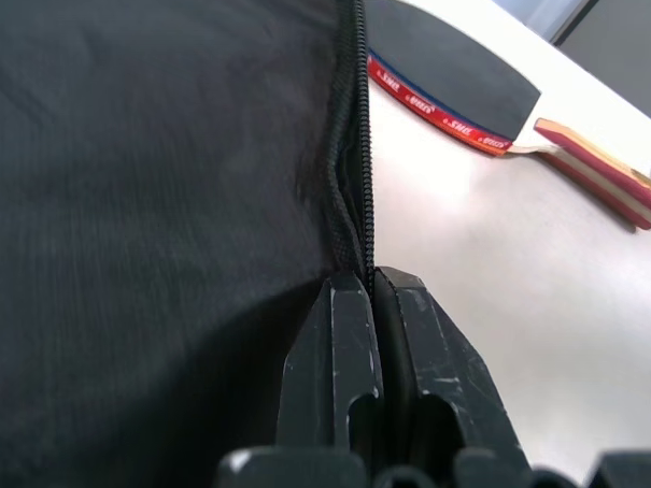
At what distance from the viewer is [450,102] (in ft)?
0.85

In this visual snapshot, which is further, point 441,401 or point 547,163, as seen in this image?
point 547,163

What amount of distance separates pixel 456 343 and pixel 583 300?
188mm

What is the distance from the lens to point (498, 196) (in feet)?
0.81

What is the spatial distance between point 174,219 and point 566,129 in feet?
0.95

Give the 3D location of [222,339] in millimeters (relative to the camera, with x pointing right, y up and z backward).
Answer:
(-21, -20, -88)

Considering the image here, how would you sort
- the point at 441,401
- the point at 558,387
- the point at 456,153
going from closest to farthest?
the point at 441,401, the point at 558,387, the point at 456,153

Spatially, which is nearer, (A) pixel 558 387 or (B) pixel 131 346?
(B) pixel 131 346

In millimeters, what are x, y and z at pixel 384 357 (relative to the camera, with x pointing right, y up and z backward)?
(10, -19, -71)

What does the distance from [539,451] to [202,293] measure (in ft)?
0.44

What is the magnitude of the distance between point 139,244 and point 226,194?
25 millimetres

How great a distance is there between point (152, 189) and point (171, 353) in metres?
0.04

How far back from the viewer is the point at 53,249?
0.300ft

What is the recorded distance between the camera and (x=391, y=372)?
6.7 centimetres

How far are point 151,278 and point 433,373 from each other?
0.197 feet

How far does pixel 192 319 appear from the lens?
8.7 centimetres

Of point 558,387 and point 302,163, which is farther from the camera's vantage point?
point 558,387

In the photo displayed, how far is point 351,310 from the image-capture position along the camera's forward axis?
2.91 inches

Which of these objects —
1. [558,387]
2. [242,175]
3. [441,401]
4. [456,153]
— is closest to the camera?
[441,401]

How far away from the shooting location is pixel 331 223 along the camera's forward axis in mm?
109

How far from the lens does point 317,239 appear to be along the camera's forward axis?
0.353ft

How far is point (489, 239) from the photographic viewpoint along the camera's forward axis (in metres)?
0.22

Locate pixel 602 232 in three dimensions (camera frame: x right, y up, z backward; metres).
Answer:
(0.183, 0.007, -0.274)
